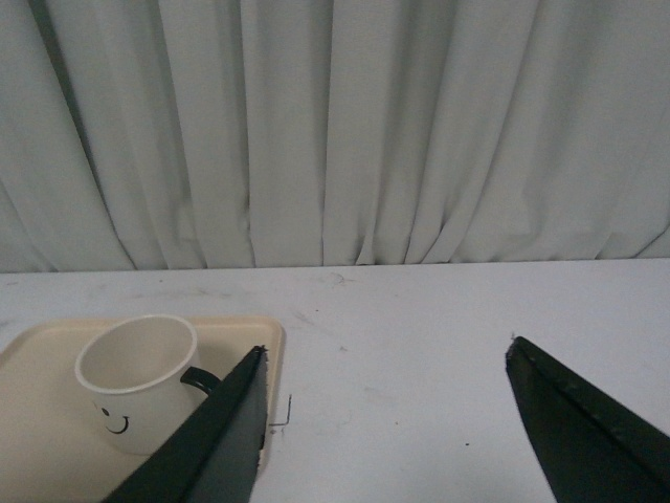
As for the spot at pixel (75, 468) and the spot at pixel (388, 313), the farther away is the spot at pixel (388, 313).
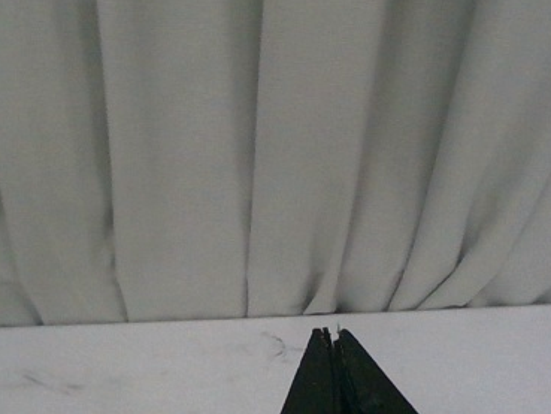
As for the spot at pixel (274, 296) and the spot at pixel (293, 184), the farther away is the spot at pixel (274, 296).
